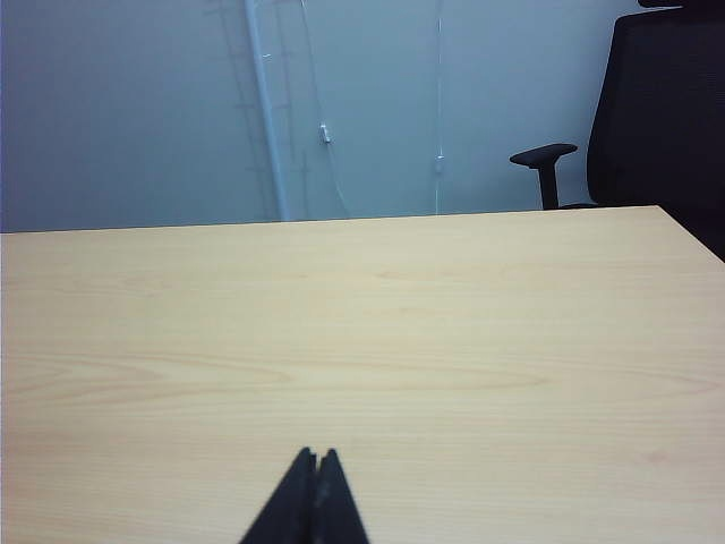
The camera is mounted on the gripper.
<question>How far is the surface at (282, 54) from me, looking through this camera? (Unit: m) Roughly is fine.</question>
<answer>1.7</answer>
<question>Tell me the distance between the camera and the surface at (205, 164). (Unit: m) Roughly is fine.</question>
<answer>1.9</answer>
<question>Along the viewing direction, how far away is the surface at (314, 171)? (Unit: m) Roughly is fine.</question>
<answer>1.9</answer>
<question>Compared with the surface at (165, 360), is the surface at (111, 54) farther from the camera? Write 1 for yes and 0 for no.</question>
<answer>1</answer>
<question>How far away from the viewer does the surface at (472, 111) sit? (Unit: m) Roughly is fine.</question>
<answer>1.7</answer>
<question>Please give distance of the surface at (314, 171) from the surface at (472, 111). (Unit: m) Roughly is fine.</question>
<answer>0.6</answer>
<question>i need the depth for the surface at (206, 51)
(Unit: m) Roughly is fine.</question>
<answer>1.8</answer>
